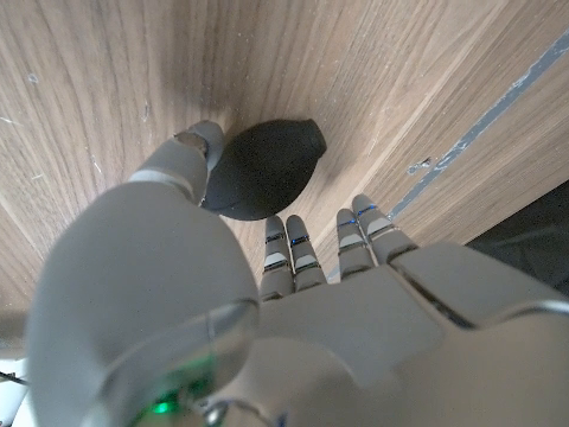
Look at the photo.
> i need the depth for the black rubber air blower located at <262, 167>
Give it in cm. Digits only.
16.0
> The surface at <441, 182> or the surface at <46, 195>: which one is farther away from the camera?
surface at <441, 182>
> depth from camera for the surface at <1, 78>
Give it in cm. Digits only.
11.9
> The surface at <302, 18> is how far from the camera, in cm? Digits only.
13.4
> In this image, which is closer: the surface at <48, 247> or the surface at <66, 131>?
surface at <66, 131>
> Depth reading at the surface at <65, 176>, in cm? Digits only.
16.7
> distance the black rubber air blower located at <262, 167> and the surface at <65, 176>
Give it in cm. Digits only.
13.0
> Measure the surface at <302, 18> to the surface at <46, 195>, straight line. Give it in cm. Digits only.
19.4
